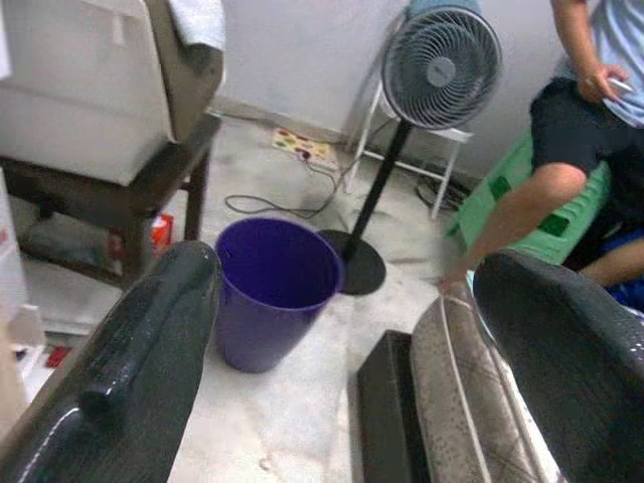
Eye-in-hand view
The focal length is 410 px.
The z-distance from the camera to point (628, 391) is 6cm.
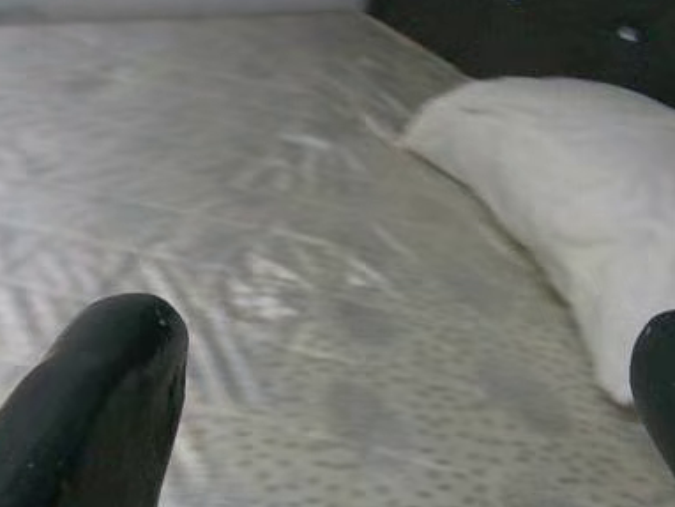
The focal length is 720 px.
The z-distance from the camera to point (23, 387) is 8cm.
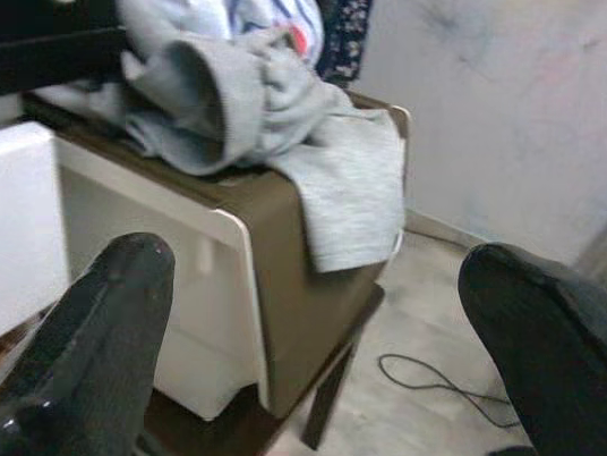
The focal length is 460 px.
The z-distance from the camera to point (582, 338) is 7cm.
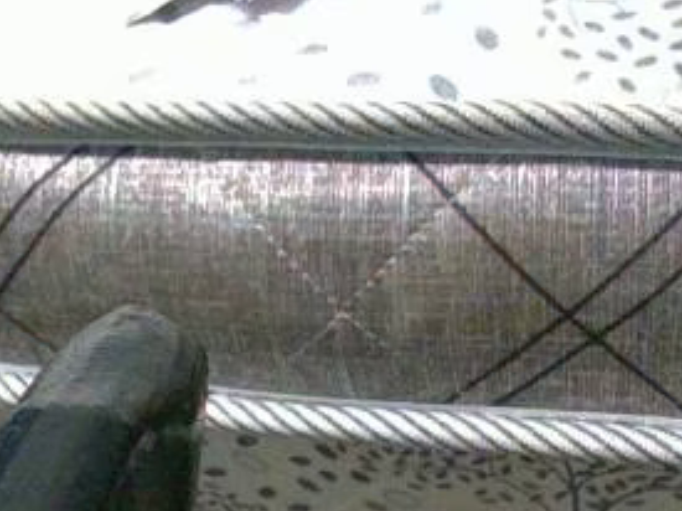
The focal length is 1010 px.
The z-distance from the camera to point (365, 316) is 23cm.
